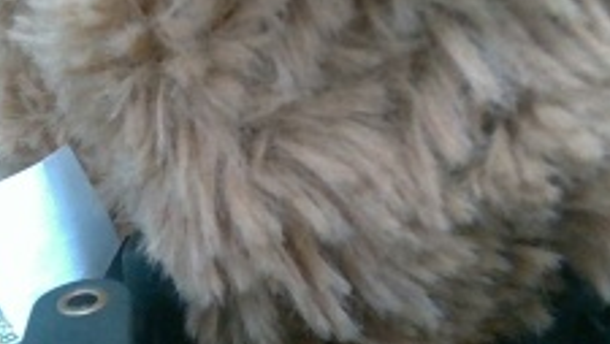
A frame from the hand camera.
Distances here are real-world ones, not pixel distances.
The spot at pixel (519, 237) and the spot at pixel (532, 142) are 1.3 centimetres apart.
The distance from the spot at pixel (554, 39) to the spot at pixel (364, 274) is 3.5 centimetres.
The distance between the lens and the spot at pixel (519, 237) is 7.4 centimetres.
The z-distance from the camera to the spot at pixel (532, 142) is 6.9 centimetres.
